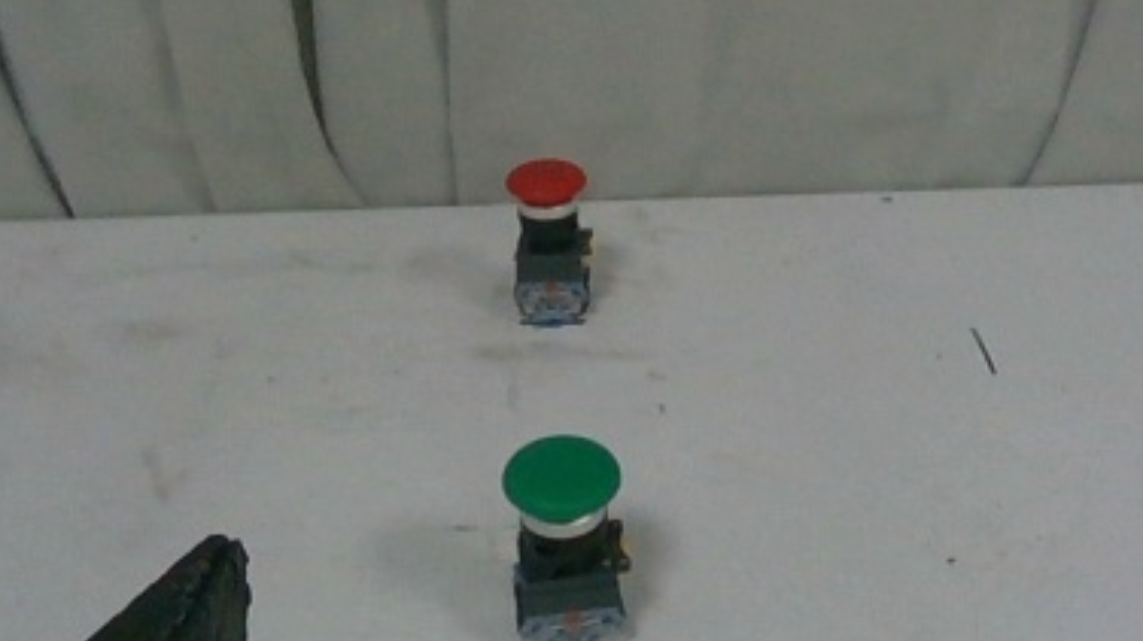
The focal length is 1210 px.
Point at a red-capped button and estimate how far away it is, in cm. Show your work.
Location: (545, 180)
Opposite edges: (506, 183), (585, 183)
Span in pixels = 585 - 506 = 79 px
Physical span ~ 3.7 cm
Distance = focal length * physical span / span in pixels = 1210 * 3.7 / 79 = 56.7 cm
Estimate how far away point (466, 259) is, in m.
0.66
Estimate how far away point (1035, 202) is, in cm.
69.8
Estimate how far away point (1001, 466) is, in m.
0.50
